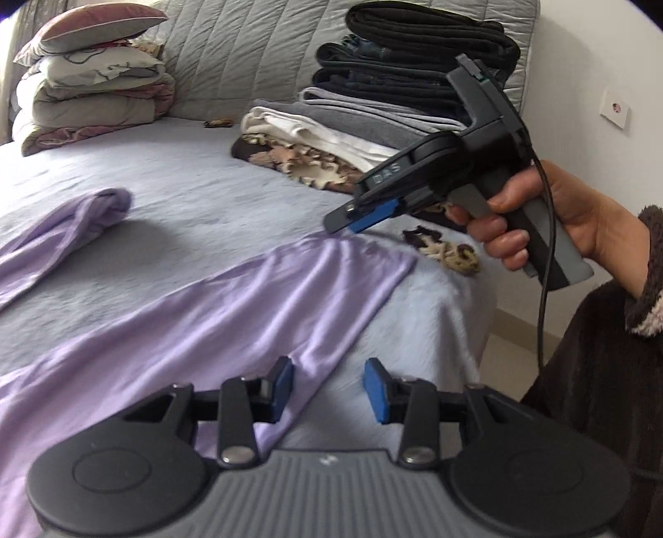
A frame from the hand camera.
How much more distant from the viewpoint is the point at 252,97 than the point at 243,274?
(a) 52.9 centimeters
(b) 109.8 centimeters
(a)
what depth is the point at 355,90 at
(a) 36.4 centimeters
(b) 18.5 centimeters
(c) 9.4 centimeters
(a)
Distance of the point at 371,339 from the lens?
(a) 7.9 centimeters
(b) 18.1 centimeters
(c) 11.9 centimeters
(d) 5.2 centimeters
(b)
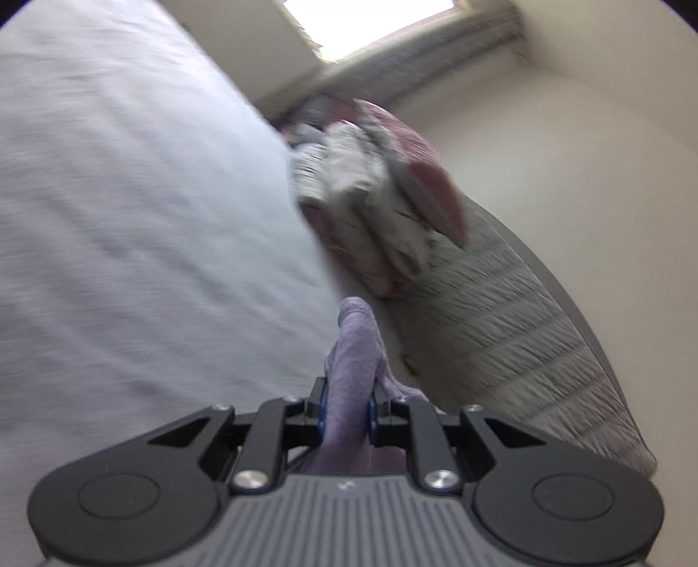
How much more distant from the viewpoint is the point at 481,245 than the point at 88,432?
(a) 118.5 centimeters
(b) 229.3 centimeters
(a)
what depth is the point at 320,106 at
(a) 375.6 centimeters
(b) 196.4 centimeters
(b)
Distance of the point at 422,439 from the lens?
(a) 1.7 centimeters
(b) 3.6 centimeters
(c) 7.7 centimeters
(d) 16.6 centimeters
(c)
